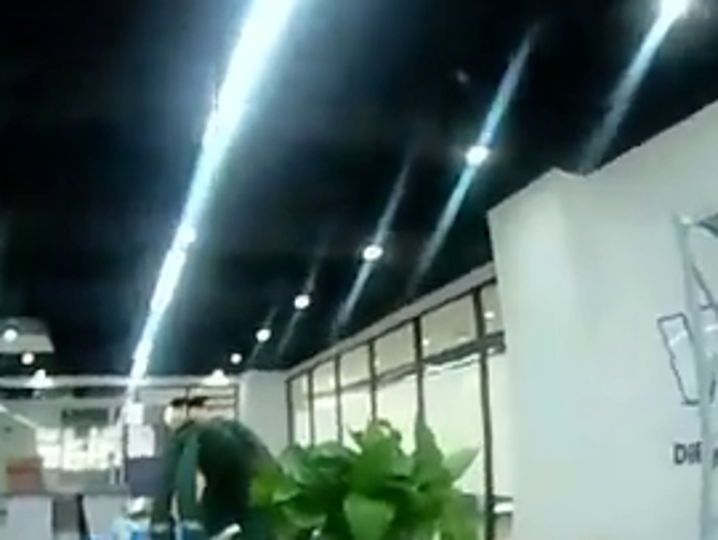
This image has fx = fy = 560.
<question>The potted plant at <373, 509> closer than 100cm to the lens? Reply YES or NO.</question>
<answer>YES</answer>
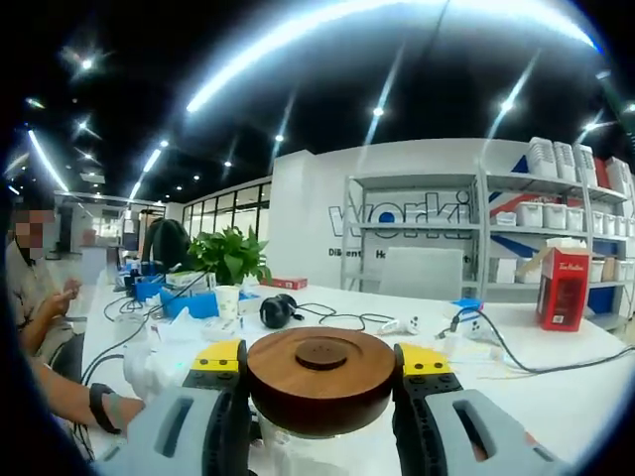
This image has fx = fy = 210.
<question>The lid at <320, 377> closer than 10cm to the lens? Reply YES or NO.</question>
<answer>YES</answer>
